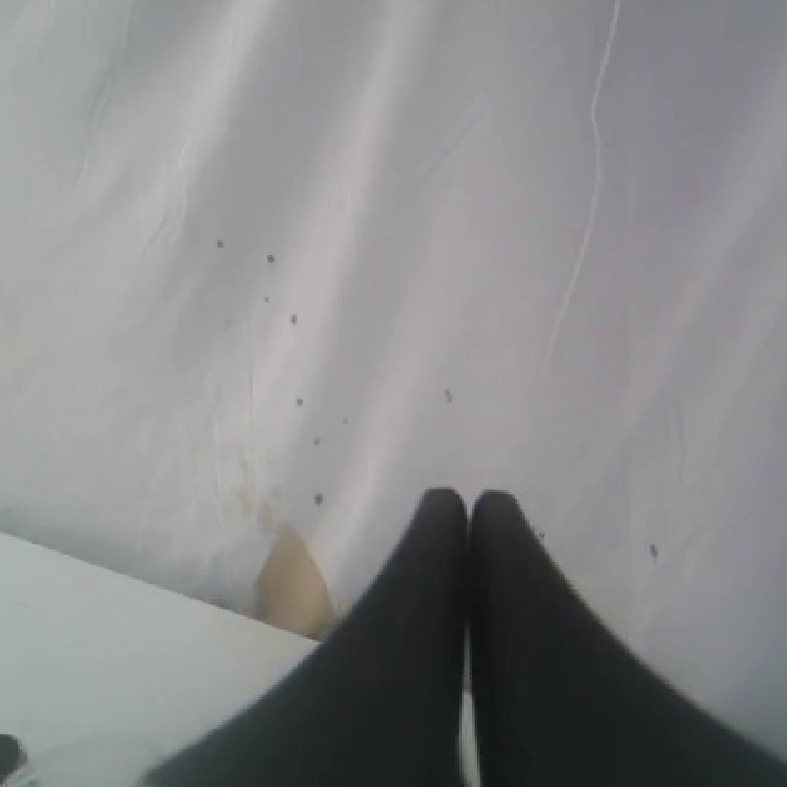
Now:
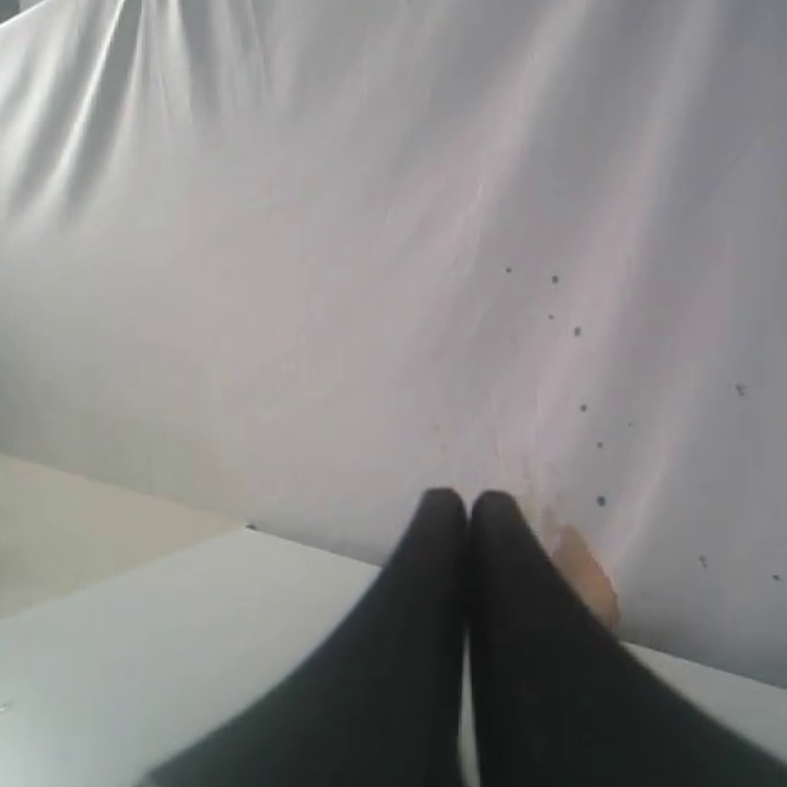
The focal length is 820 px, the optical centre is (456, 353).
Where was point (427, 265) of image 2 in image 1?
[133, 230]
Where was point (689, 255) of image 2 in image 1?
[406, 251]
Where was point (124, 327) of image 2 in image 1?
out of view
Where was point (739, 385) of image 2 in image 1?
[451, 391]
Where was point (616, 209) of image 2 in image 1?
[334, 191]
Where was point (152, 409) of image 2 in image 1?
out of view
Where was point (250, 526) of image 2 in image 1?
out of view
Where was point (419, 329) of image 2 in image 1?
[124, 301]
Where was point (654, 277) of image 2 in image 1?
[372, 270]
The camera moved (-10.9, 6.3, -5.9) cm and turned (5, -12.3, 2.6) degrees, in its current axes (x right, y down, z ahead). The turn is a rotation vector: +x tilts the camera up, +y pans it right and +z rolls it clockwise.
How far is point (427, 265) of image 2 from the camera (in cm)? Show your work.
Match in image 1: (133, 230)
Lens distortion: small
Corrected for the turn = (133, 230) rotated by (-5, 12.3, -2.6) degrees = (322, 318)
Parallax in x = 322 - 427 = -105 px
Pixels from centre = 322 - 456 = -134 px
Depth = (focal length · move right - pixels from centre · move ahead) / parallax = (820 · (-10.9) - (-134) · (-5.9)) / (-105) = (-8938 - 790.6) / (-105) = -9728.6 / (-105) = 92.7 cm
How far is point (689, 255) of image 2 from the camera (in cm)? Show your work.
Match in image 1: (406, 251)
Lens distortion: small
Corrected for the turn = (406, 251) rotated by (-5, 12.3, -2.6) degrees = (580, 321)
Parallax in x = 580 - 689 = -109 px
Pixels from centre = 580 - 456 = 124 px
Depth = (focal length · move right - pixels from centre · move ahead) / parallax = (820 · (-10.9) - 124 · (-5.9)) / (-109) = (-8938 - (-731.6)) / (-109) = -8206.4 / (-109) = 75.3 cm
